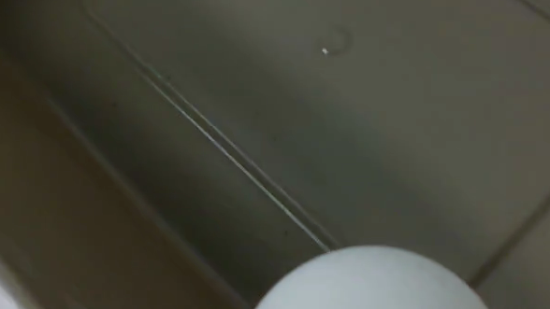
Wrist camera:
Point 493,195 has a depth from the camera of 249mm.
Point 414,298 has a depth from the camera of 111mm.
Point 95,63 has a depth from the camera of 302mm.
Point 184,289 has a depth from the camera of 247mm.
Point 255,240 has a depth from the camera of 262mm.
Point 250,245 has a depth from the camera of 262mm.
